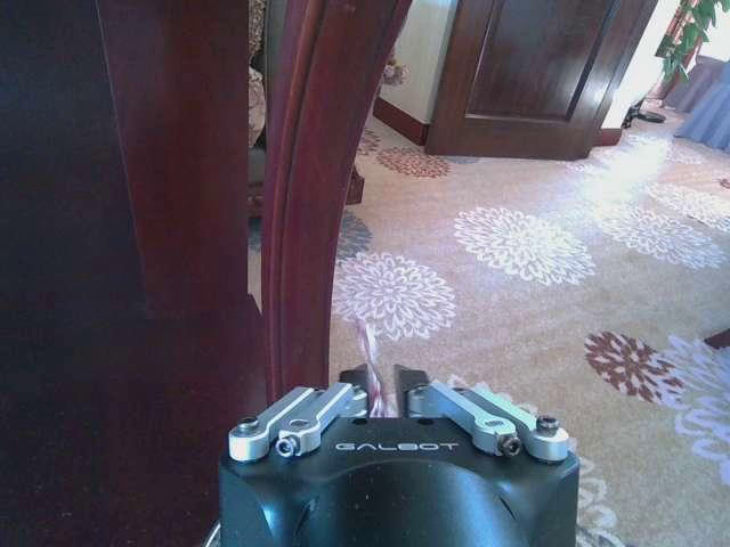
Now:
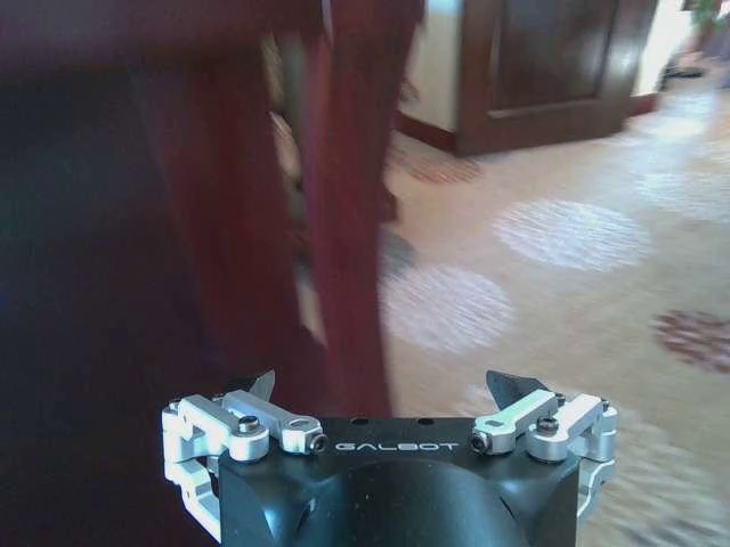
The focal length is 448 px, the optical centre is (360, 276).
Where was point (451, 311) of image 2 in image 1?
[396, 300]
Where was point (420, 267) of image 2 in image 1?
[373, 252]
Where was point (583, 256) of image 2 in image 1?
[530, 268]
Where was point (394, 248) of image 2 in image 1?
[350, 230]
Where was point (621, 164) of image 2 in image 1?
[579, 188]
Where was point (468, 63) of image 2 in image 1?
[454, 59]
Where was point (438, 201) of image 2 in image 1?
[402, 190]
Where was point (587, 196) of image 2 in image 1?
[544, 212]
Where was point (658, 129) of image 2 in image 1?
[618, 163]
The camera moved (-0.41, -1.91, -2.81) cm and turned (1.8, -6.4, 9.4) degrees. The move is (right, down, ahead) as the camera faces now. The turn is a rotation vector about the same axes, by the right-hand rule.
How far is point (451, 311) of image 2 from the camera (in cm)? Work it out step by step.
Match in image 1: (396, 300)
Lens distortion: small
Corrected for the turn = (396, 300) rotated by (-1.8, 6.4, -9.4) degrees = (452, 304)
Shift in y = 304 - 311 = -7 px, too small to triangulate
Depth by eye: about 107.4 cm
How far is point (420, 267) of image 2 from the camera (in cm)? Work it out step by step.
Match in image 1: (373, 252)
Lens distortion: small
Corrected for the turn = (373, 252) rotated by (-1.8, 6.4, -9.4) degrees = (420, 260)
Shift in y = 260 - 267 = -7 px, too small to triangulate
Depth by eye: about 123.6 cm
